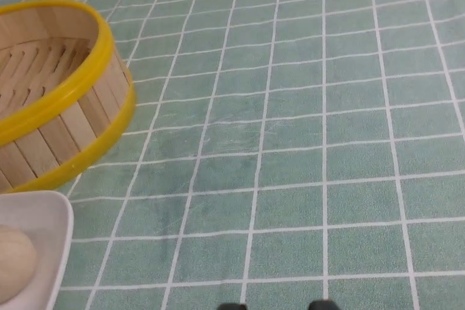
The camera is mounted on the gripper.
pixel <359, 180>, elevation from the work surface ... 0.0 cm
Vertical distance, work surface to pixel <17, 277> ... 2.3 cm
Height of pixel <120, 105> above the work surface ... 1.8 cm
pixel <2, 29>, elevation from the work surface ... 4.4 cm
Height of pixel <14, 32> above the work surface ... 3.9 cm
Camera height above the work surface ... 26.4 cm
